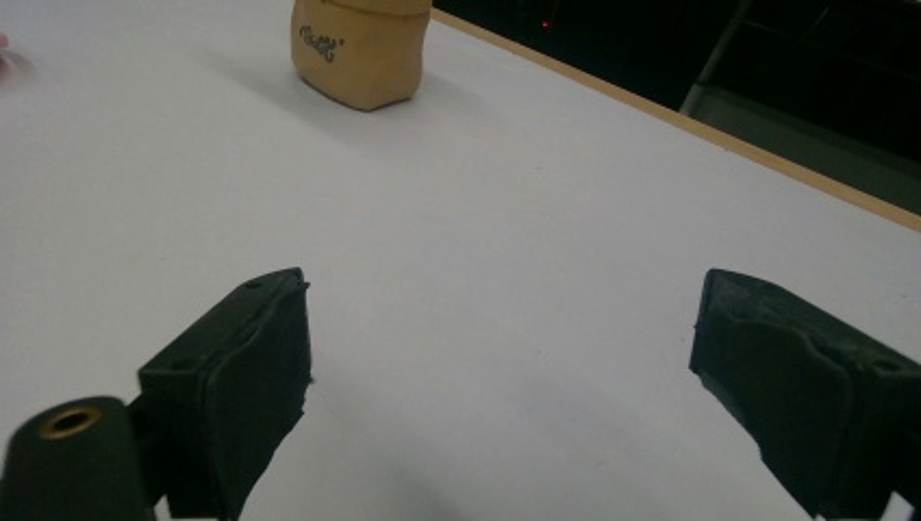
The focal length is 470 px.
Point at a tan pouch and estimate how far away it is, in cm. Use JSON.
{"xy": [361, 48], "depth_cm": 26.7}
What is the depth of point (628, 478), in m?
0.15
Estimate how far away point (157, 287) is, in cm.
16.6
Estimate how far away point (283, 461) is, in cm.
13.1
